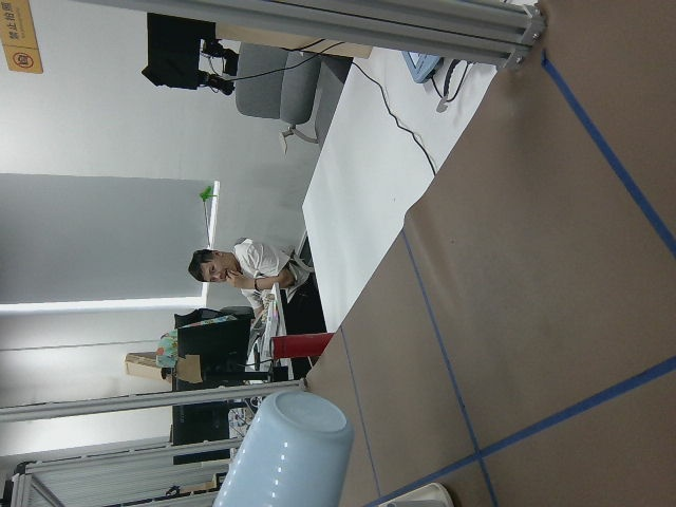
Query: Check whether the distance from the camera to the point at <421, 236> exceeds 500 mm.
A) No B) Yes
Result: B
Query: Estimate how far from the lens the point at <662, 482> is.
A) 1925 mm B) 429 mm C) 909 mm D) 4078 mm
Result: B
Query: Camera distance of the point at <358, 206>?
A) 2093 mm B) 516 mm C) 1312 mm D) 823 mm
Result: C
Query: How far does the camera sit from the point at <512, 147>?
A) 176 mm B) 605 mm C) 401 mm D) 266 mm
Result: B
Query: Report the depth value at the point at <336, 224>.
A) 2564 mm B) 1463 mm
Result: B
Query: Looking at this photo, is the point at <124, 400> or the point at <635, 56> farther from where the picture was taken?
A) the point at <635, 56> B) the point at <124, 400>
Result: B
